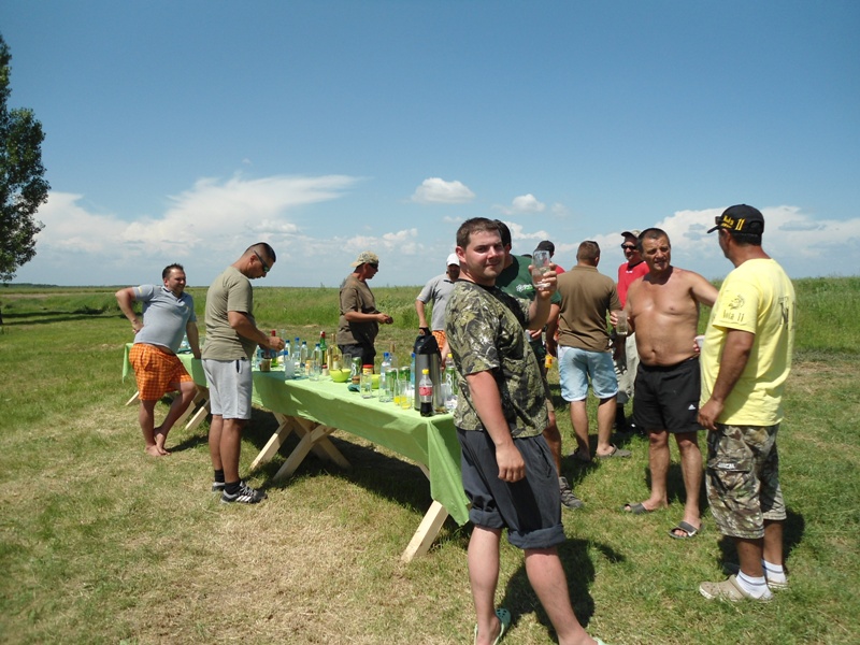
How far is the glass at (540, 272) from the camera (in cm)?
249.2
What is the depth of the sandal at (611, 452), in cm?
530.4
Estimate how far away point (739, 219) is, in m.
2.858
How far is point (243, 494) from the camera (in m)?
4.196
